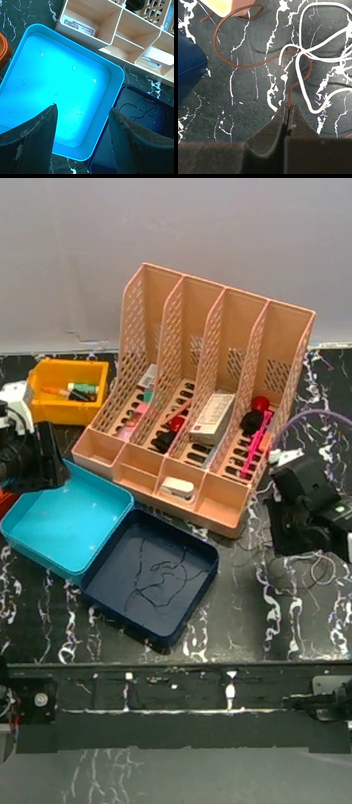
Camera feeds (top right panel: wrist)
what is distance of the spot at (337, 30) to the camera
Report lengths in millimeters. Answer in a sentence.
The distance from the camera to the spot at (337, 30) is 179 millimeters.
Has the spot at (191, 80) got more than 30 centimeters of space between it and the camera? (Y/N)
N
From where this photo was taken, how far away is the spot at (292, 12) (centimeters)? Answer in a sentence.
From where the picture was taken, the spot at (292, 12) is about 18.4 centimeters away.
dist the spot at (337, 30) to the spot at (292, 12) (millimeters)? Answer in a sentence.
The 3D distance between the spot at (337, 30) and the spot at (292, 12) comes to 45 millimeters.
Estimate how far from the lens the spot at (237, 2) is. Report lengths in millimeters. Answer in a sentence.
Along the camera's viewing axis, the spot at (237, 2) is 154 millimeters out.
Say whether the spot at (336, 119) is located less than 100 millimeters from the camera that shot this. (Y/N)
N
